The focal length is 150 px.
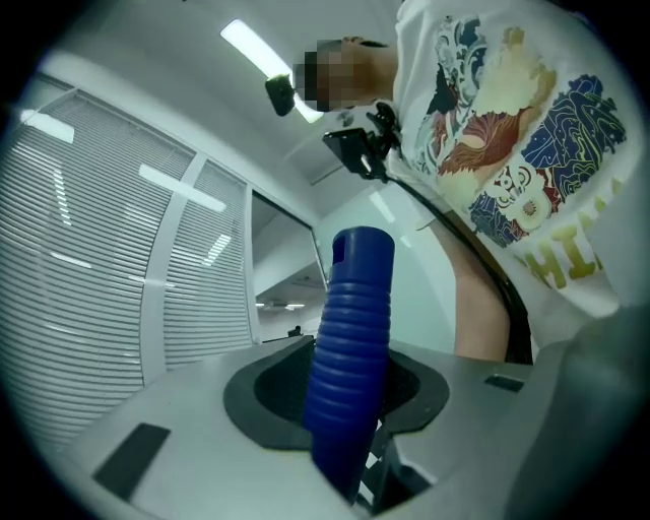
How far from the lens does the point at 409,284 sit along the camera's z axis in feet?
4.496

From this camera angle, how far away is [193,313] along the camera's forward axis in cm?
51.0

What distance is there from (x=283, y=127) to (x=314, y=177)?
1.116 meters

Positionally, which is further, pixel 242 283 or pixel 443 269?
pixel 443 269

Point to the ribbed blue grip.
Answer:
(352, 346)

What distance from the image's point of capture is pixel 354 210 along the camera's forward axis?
1767mm

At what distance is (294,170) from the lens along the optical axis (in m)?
2.337

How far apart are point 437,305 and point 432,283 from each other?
20.9 centimetres

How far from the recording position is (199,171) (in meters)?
0.770

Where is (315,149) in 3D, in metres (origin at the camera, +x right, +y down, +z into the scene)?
(-0.270, -1.955, 2.294)

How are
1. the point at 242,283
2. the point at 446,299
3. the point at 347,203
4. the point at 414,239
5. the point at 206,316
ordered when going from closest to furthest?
1. the point at 206,316
2. the point at 242,283
3. the point at 446,299
4. the point at 414,239
5. the point at 347,203

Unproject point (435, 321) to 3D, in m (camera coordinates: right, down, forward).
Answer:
(0.962, 0.545, 1.207)

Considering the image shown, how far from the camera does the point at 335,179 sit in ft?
8.696

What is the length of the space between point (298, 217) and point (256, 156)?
0.890m

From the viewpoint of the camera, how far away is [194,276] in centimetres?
57.7

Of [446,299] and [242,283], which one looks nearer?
[242,283]

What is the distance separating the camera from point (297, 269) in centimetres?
276.3

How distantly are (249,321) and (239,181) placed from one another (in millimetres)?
1137
